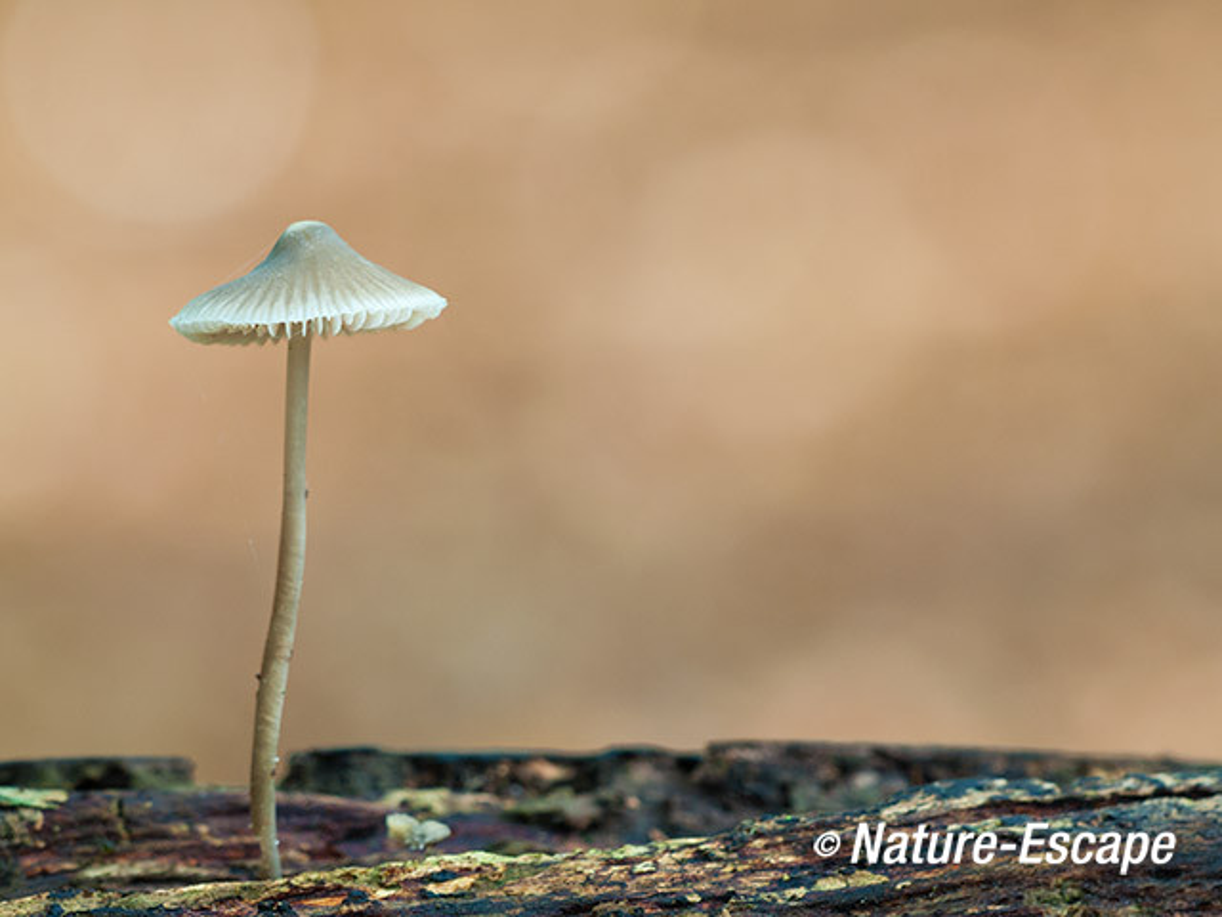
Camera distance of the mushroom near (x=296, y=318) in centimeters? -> It's roughly 14.5 cm from the lens.
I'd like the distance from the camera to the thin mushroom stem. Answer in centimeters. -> Estimated at 15.5 cm.
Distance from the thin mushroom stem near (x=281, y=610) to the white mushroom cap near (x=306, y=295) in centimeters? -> The distance is about 2.8 cm.
